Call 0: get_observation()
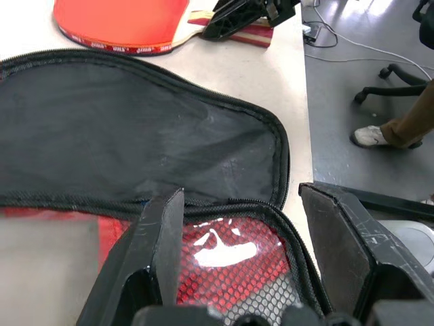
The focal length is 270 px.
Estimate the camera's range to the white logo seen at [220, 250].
About 162 millimeters.
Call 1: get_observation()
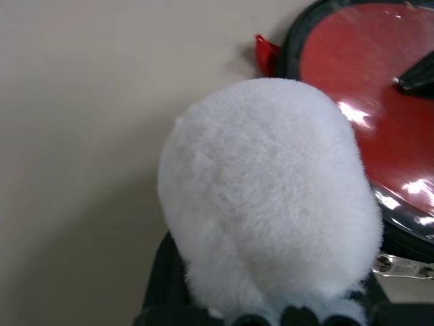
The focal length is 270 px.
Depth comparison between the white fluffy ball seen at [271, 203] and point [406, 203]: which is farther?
Point [406, 203].
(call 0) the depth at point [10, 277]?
About 146 millimeters.
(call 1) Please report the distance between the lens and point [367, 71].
About 142 millimeters.
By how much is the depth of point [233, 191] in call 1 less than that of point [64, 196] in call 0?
105 millimeters.
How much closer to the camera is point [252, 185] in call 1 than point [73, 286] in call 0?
89 millimeters.
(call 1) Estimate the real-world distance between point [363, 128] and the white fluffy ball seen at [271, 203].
About 95 millimeters.
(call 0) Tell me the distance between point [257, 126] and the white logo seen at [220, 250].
About 110 millimeters.
